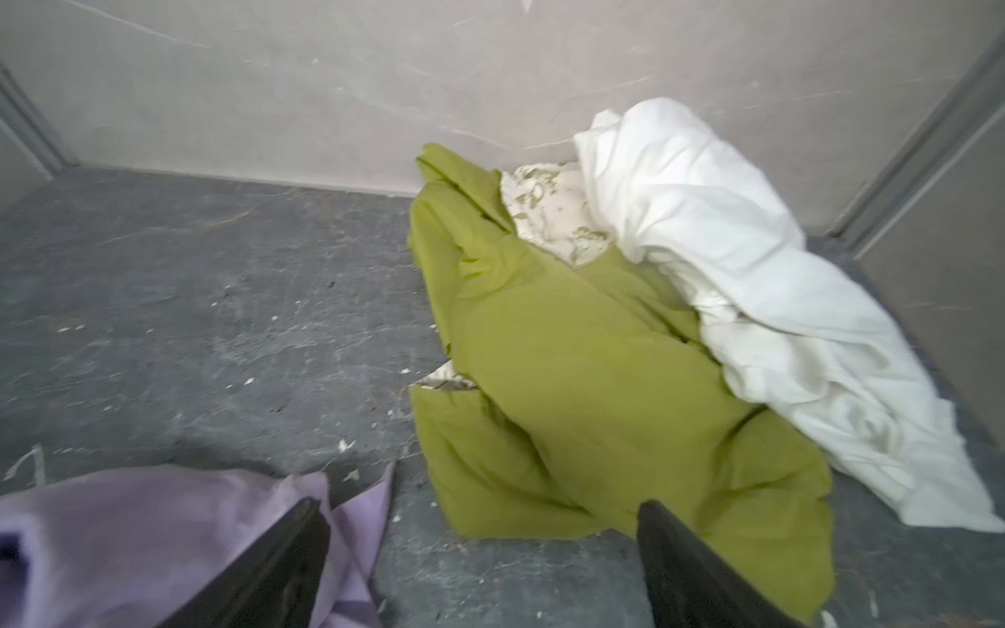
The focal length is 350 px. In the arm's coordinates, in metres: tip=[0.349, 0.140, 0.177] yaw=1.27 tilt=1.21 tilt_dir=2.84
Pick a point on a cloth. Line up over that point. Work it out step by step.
Cloth: at (811, 349)
Where the gripper would land: (479, 595)
Offset right in the picture ≈ 0.222 m
Offset up in the picture ≈ 0.113 m
Picture right, in the arm's axes = (cos(yaw), sin(yaw)) = (cos(1.27), sin(1.27)) = (0.296, 0.955)
Picture up, in the arm's axes = (-sin(yaw), cos(yaw)) = (-0.955, 0.296)
Move = offset right * picture right + offset up * picture up = 0.222 * (0.296, 0.955) + 0.113 * (-0.955, 0.296) = (-0.042, 0.245) m
New position = tip + move = (0.349, 0.140) + (-0.042, 0.245) = (0.307, 0.385) m
Distance to move = sqrt((-0.042)^2 + 0.245^2) = 0.249 m
Lined up before the move (within 0.02 m)? 0.249 >= 0.02, so no
